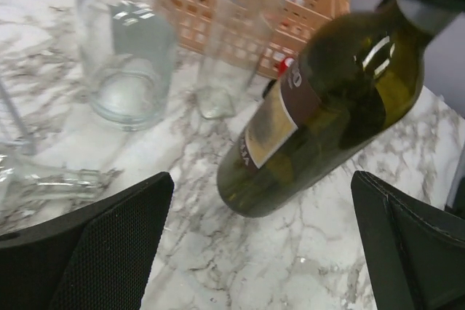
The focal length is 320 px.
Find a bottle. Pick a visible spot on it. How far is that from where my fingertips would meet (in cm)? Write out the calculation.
Where the fingertips would meet: at (260, 179), depth ~ 14.9 cm
Bottle: at (347, 89), depth ~ 16.7 cm
Ahead = object depth - fingertip depth = 16.7 - 14.9 = 1.8 cm
Right of the fingertips ~ 4.5 cm
Down from the fingertips ~ -4.5 cm
Distance = sqrt(ahead**2 + right**2 + down**2) = sqrt(1.8**2 + 4.5**2 + (-4.5)**2) = 6.6 cm
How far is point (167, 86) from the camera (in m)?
0.372
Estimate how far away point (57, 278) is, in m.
0.070
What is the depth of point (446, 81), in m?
0.697
